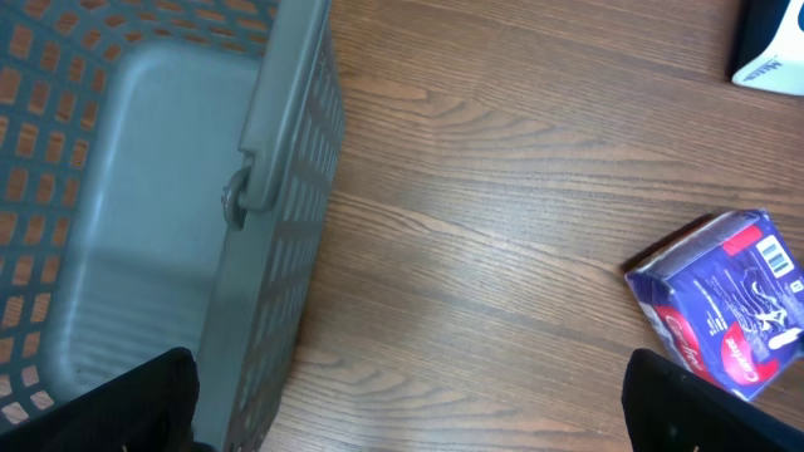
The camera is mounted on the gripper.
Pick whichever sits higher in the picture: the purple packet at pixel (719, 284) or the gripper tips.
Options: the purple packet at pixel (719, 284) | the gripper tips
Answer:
the purple packet at pixel (719, 284)
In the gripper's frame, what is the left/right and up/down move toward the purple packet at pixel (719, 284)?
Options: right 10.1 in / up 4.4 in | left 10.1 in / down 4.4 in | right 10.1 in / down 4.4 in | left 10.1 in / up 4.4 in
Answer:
right 10.1 in / down 4.4 in
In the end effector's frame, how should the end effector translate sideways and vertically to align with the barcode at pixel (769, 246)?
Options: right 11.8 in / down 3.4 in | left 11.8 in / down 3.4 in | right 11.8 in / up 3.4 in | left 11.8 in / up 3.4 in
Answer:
right 11.8 in / down 3.4 in
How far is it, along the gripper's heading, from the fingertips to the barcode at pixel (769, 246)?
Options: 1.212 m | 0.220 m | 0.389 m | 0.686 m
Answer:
0.220 m
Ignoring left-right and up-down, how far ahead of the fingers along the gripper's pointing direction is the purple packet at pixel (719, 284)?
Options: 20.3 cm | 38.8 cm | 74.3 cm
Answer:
20.3 cm
